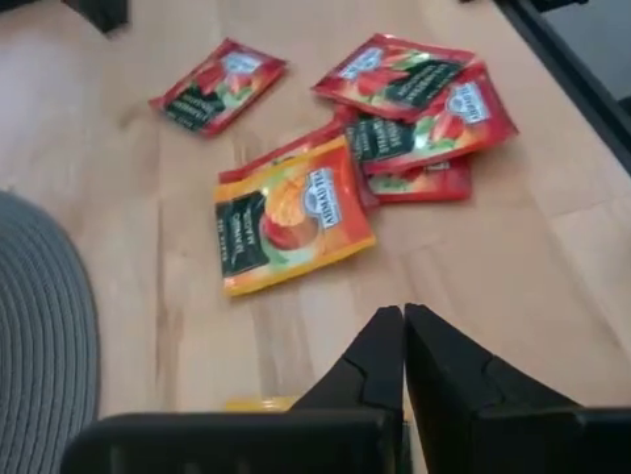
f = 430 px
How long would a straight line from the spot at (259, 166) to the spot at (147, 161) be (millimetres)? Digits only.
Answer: 79
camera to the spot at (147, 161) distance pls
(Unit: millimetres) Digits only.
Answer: 270
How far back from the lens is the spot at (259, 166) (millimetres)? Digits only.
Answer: 238
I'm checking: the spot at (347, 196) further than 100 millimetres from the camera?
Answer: yes
